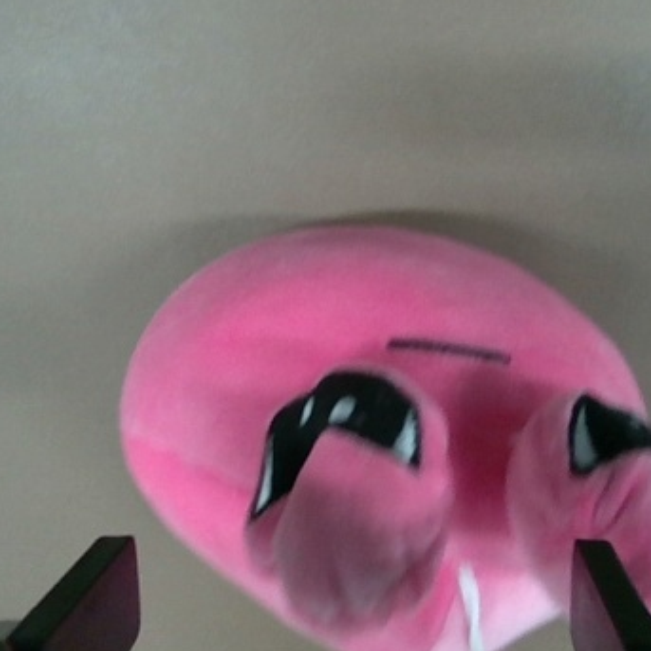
> Seen from the camera, does reaching the black eye located at (604, 433) from its right put the hand between the pink toy located at (376, 420) and the black eye located at (604, 433)?
no
> If a vertical line through the gripper splits the frame and I delete the piece holding the black eye located at (604, 433), is it the left or right piece that gets deleted?
right
